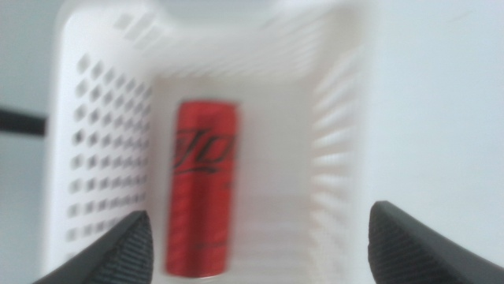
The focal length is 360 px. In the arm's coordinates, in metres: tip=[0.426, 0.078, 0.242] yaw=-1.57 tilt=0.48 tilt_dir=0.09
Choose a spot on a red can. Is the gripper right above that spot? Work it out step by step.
Red can: at (205, 145)
Going straight down, the gripper lands at: (270, 201)
Gap right in the image ≈ -0.048 m
Gap up in the image ≈ 0.047 m
Image right, in the arm's axes = (cos(yaw), sin(yaw)) = (cos(-1.57), sin(-1.57)) = (0.001, -1.000)
Image up, in the arm's axes = (-sin(yaw), cos(yaw)) = (1.000, 0.001)
Move = gap right · image right + gap up · image up = -0.048 · (0.001, -1.000) + 0.047 · (1.000, 0.001) = (0.047, 0.048) m
Goal = tip + move = (0.426, 0.078) + (0.047, 0.048) = (0.473, 0.126) m
Distance to move = √(0.047² + 0.048²) = 0.067 m
Lined up (within 0.02 m)? 0.067 ≥ 0.02, so no
